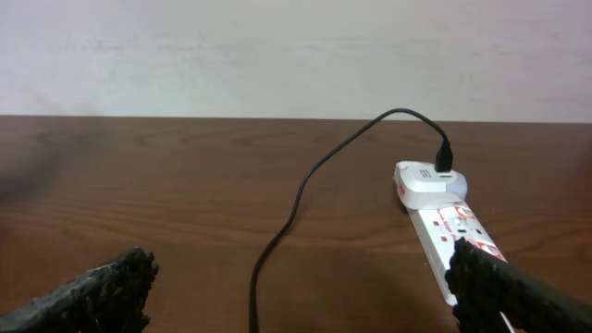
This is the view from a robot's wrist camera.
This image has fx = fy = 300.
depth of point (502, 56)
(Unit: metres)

0.544

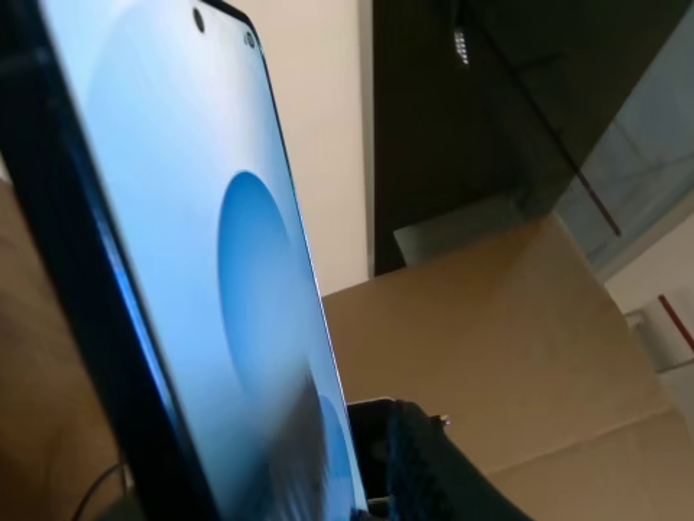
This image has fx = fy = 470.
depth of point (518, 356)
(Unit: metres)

0.903

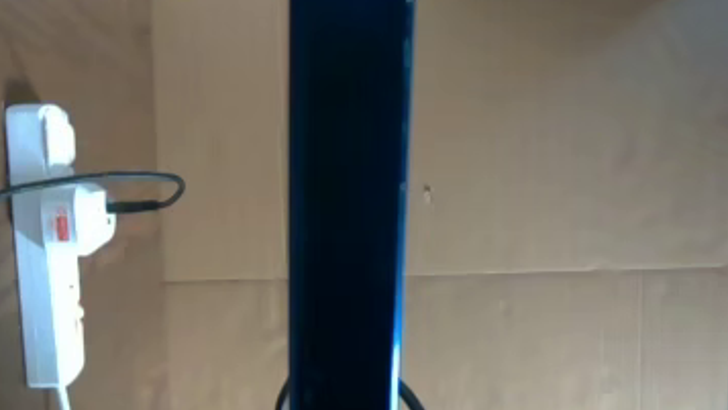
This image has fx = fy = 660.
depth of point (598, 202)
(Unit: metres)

0.910

